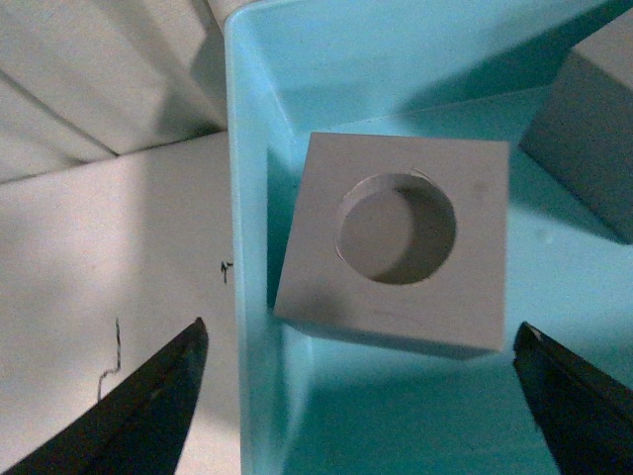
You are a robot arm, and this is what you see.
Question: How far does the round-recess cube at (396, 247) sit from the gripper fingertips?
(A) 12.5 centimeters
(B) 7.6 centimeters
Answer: B

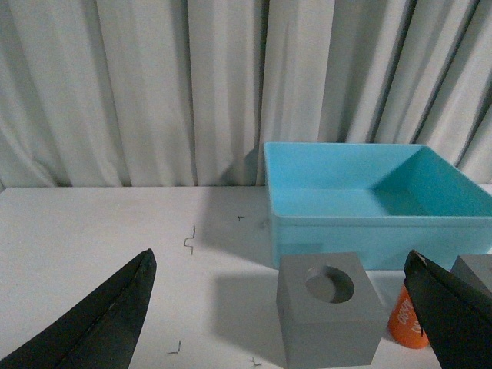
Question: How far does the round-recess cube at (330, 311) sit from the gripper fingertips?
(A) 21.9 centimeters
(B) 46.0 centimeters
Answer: A

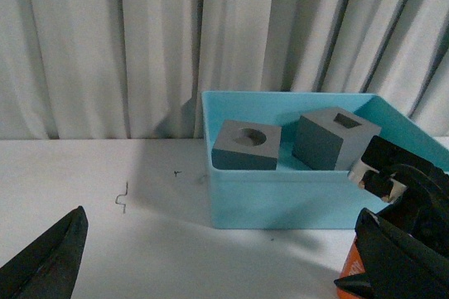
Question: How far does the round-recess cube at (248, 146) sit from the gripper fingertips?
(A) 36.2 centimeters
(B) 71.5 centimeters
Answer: A

